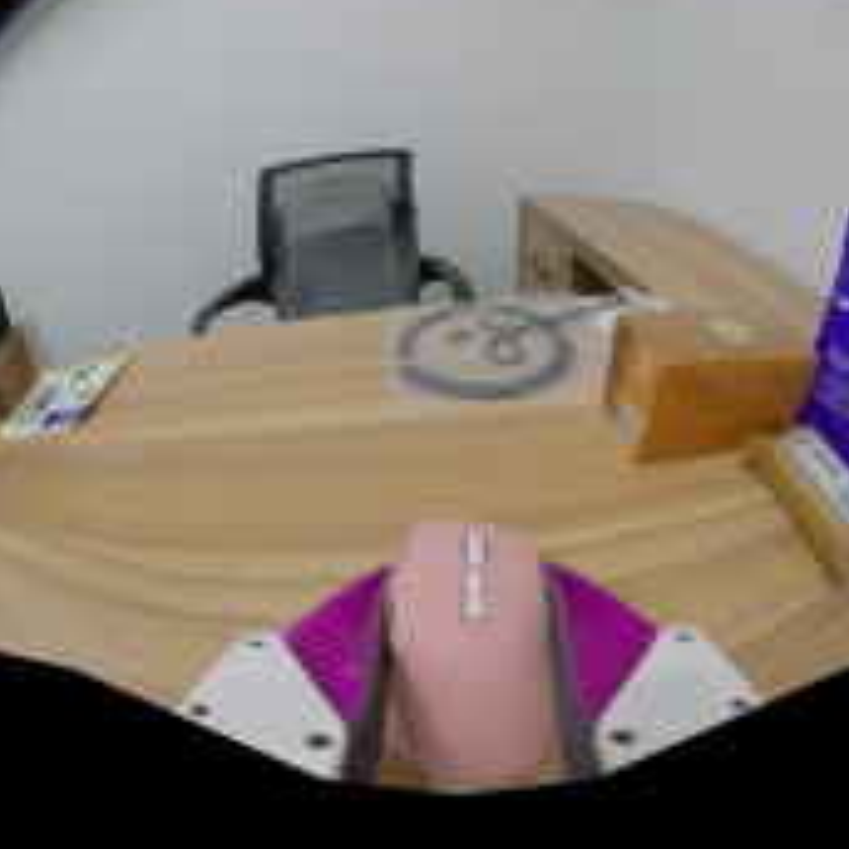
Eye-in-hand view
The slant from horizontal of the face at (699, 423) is 88 degrees.
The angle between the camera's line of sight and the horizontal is 39 degrees.
